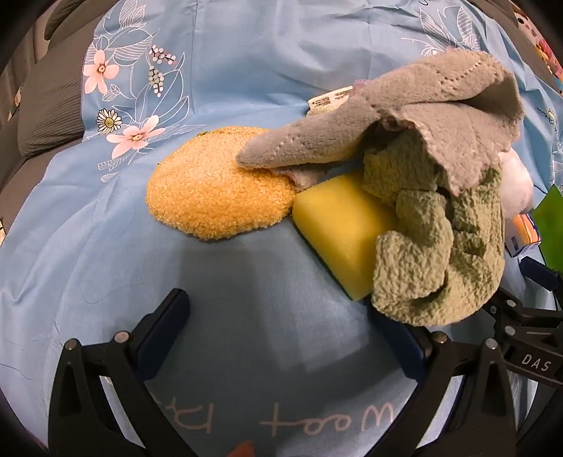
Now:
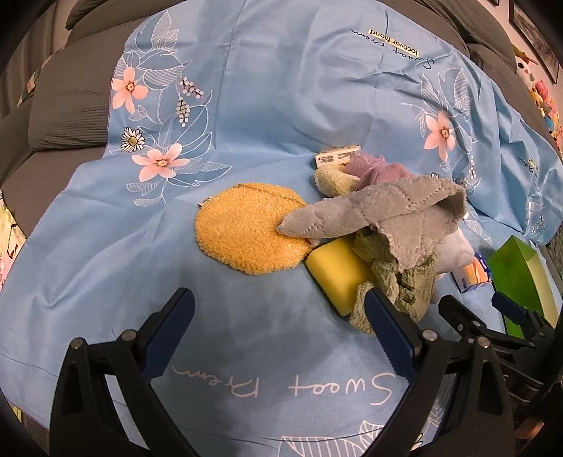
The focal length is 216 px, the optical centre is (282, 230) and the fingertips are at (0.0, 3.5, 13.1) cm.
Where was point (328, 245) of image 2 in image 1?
[322, 184]
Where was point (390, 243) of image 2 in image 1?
[425, 138]
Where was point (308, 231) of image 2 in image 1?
[280, 149]
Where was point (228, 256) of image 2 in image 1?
[173, 215]
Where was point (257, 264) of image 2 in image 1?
[210, 221]
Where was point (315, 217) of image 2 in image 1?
[289, 128]
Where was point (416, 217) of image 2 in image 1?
[457, 110]
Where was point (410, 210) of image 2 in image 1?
[446, 92]
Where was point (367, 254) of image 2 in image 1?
[387, 186]
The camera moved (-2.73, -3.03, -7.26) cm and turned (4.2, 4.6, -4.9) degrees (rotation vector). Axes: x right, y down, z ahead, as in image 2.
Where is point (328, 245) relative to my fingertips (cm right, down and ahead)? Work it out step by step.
Same point in image 1: (322, 184)
Lens distortion: small
Without the rotation = (322, 184) rotated by (-4.2, -4.6, 4.9) degrees = (307, 204)
Shift in y = 204 - 245 = -41 px
Pixels from centre = 204 - 230 = -26 px
Depth = (focal length × move down - pixels from centre × move ahead) / shift = (216 × (-3.03) - (-26) × (-7.26)) / (-41) = (-654.48 - 188.76) / (-41) = -843.24 / (-41) = 20.6 cm
Right of the camera = (x - centre x) × depth / focal length = (328 - 282) × 20.6 / 216 = 4.4 cm
Down from the camera = (y - centre y) × depth / focal length = (245 - 230) × 20.6 / 216 = 1.4 cm
From the fingertips = (right, down, depth) - fingertips = (4.4, 1.4, 20.6) - (0.0, 3.5, 13.1) = (4.4, -2.1, 7.5) cm
Between the fingers? no
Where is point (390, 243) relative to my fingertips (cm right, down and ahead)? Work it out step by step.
Same point in image 1: (425, 138)
Lens distortion: too large to triangulate
Depth by eye ≈ 13.5 cm
Right of the camera ≈ 7.4 cm
Down from the camera ≈ 0.9 cm
From the fingertips = (right, down, depth) - fingertips = (7.4, 0.9, 13.5) - (0.0, 3.5, 13.1) = (7.4, -2.6, 0.4) cm
Between the fingers? no
